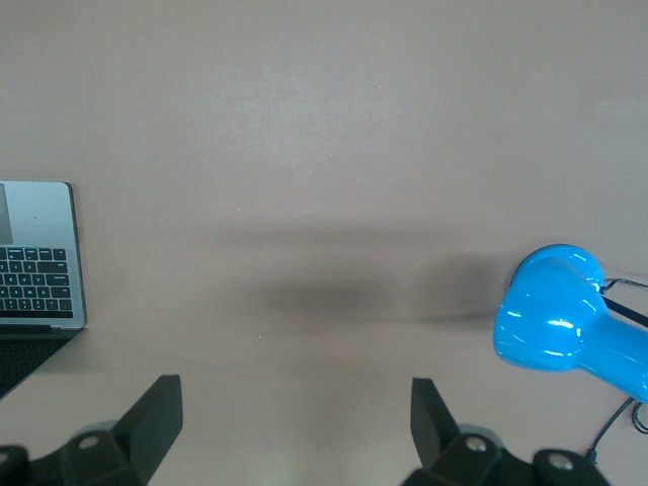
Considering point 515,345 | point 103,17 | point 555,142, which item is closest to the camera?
point 515,345

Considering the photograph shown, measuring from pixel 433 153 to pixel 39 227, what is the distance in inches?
21.79

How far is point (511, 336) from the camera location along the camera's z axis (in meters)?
0.37

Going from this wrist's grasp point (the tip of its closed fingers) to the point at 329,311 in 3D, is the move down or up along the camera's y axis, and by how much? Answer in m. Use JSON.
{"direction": "down", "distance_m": 0.039}

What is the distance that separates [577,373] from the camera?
62.2cm

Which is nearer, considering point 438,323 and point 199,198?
point 199,198

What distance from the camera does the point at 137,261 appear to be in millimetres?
557

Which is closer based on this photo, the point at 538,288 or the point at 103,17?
the point at 538,288

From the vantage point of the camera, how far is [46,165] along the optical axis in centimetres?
52.6

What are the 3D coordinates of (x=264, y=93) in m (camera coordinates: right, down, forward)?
(-0.082, -0.200, 0.519)

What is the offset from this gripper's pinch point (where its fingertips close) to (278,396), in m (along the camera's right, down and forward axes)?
(-0.063, 0.177, 0.445)

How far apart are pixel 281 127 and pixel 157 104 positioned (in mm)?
167

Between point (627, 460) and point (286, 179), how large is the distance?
733 mm

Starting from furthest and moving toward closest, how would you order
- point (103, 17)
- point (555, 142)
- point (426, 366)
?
1. point (426, 366)
2. point (555, 142)
3. point (103, 17)

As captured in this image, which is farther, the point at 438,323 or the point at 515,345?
the point at 438,323

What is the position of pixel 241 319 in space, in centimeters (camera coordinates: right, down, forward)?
(-12.6, 11.1, 58.1)

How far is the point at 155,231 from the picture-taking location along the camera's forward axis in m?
0.55

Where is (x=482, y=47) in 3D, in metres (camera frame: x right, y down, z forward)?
(0.208, -0.263, 0.518)

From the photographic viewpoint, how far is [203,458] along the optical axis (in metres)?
0.63

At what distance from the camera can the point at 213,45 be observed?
1.655ft

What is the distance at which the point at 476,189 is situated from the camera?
0.56m

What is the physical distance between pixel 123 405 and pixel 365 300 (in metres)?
0.41

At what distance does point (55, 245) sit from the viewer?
1.774 feet

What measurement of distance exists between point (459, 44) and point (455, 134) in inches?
4.57

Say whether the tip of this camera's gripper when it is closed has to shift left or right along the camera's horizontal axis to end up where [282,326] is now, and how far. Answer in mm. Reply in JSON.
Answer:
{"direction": "left", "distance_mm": 54}

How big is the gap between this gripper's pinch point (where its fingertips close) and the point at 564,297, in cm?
29.5

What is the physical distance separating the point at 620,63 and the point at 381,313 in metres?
0.48
